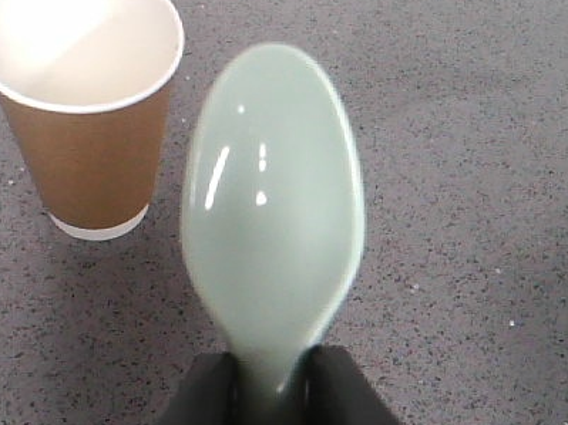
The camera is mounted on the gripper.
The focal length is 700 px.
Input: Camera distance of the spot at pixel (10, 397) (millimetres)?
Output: 343
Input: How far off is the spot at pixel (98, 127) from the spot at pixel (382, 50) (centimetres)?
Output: 28
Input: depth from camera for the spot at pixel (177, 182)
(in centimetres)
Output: 43
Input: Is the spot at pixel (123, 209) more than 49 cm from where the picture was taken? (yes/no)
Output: no
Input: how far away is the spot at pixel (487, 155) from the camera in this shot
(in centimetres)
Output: 48
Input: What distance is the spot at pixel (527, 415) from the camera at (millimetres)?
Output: 382
